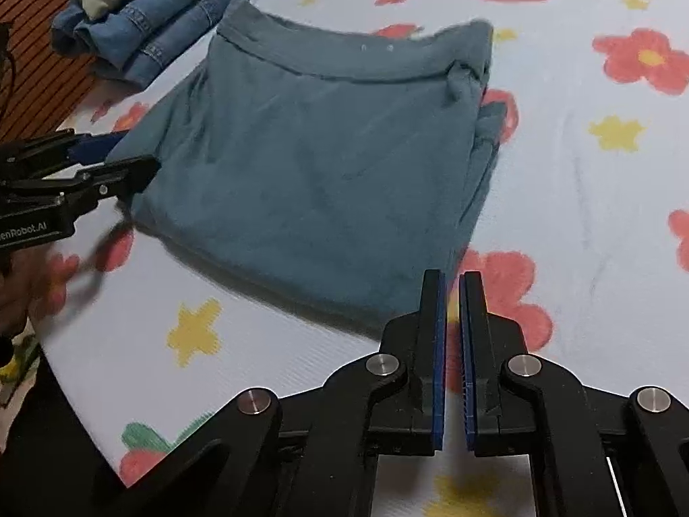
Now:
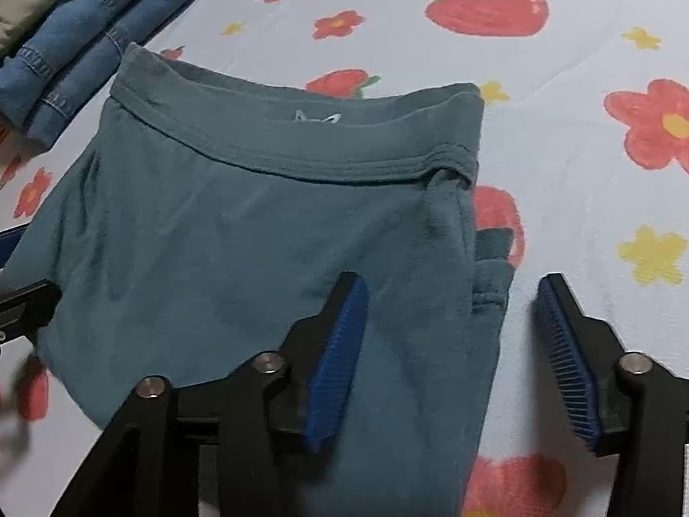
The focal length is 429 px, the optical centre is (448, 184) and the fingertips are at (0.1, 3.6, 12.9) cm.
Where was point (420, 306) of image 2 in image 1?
[438, 142]
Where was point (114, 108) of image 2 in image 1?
[221, 41]
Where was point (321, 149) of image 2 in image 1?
[377, 64]
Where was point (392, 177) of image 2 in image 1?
[425, 74]
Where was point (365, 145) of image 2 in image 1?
[408, 59]
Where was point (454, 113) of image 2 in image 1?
[469, 32]
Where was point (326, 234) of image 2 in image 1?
[380, 110]
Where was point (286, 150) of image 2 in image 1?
[352, 66]
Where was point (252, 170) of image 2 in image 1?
[326, 78]
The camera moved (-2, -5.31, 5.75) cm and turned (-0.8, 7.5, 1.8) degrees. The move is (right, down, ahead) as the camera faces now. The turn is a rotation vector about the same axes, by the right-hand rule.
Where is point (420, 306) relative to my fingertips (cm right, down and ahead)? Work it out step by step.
In image 1: (438, 142)
Lens distortion: small
With the camera's turn undone = (438, 142) rotated by (0.8, -7.5, -1.8) degrees = (380, 137)
Parallax in y = 137 - 306 = -169 px
Pixels from centre = 137 - 184 = -47 px
Depth = (focal length * move down - pixels from centre * move ahead) / parallax = (429 * (-5.31) - (-47) * 5.75) / (-169) = (-2277.99 - (-270.25)) / (-169) = -2007.74 / (-169) = 11.9 cm
Right of the camera = (x - centre x) * depth / focal length = (420 - 448) * 11.9 / 429 = -0.8 cm
Down from the camera = (y - centre y) * depth / focal length = (306 - 184) * 11.9 / 429 = 3.4 cm
Offset = (right, down, depth) - fingertips = (-0.8, 3.4, 11.9) - (0.1, 3.6, 12.9) = (-0.9, -0.2, -1.0) cm
Between the fingers? yes
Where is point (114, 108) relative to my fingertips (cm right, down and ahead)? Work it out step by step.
In image 1: (221, 41)
Lens distortion: too large to triangulate
Depth by eye ≈ 16.0 cm
Right of the camera ≈ -16.4 cm
Down from the camera ≈ -3.8 cm
Offset = (right, down, depth) - fingertips = (-16.4, -3.8, 16.0) - (0.1, 3.6, 12.9) = (-16.5, -7.4, 3.1) cm
Between the fingers? no
